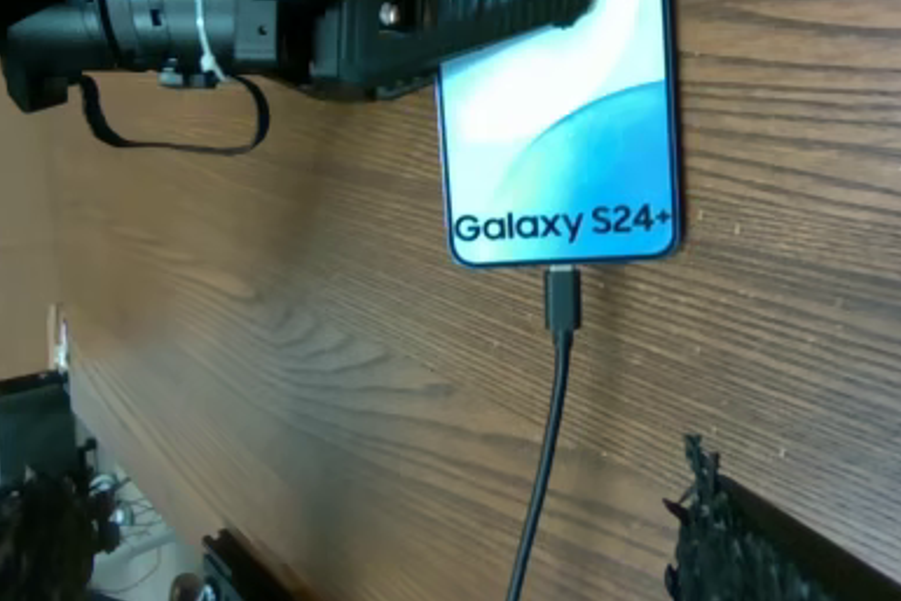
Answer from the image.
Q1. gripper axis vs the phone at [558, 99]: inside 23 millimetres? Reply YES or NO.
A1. NO

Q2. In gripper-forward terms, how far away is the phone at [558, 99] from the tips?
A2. The phone at [558, 99] is 181 millimetres ahead.

